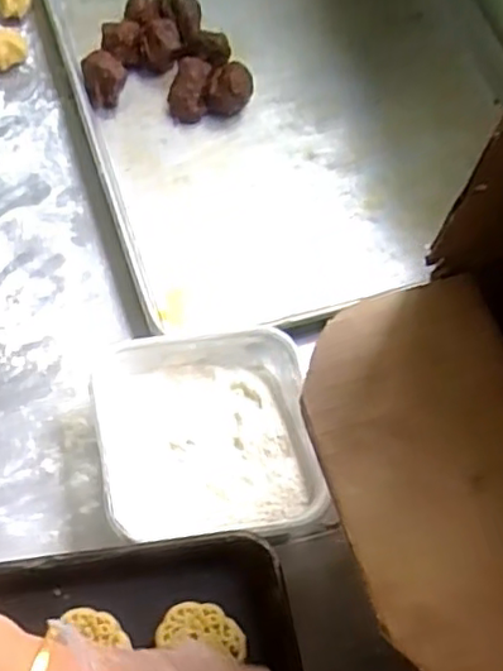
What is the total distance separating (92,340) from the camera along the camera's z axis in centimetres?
61.6

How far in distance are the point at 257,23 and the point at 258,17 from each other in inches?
0.48

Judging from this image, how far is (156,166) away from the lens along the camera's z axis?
0.709m

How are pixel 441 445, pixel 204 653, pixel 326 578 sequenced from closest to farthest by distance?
pixel 441 445, pixel 204 653, pixel 326 578

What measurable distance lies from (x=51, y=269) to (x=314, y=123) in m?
0.287

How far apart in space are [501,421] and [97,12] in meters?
0.661

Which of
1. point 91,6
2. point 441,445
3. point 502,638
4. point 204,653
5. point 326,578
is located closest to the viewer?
point 502,638

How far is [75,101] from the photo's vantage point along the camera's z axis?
0.733 metres

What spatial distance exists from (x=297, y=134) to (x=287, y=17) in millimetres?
127

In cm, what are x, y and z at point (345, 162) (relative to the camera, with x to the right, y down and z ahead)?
(8.5, -15.8, 73.0)

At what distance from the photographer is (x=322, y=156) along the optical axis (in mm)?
729

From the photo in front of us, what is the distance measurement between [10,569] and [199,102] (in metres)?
0.470

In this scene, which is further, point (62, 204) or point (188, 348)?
point (62, 204)

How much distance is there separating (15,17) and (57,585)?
58.1cm

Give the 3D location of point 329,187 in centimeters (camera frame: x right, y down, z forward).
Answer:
(6.9, -13.3, 71.4)

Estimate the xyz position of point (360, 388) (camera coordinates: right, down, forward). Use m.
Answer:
(0.038, 0.019, 0.267)

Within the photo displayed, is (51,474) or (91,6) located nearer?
(51,474)

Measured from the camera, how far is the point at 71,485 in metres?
0.556

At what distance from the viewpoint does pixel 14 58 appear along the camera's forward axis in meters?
0.734

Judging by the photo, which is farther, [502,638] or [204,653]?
[204,653]

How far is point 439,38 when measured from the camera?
0.770 meters

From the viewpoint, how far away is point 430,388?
26.9cm

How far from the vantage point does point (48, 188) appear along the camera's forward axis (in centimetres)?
68.5
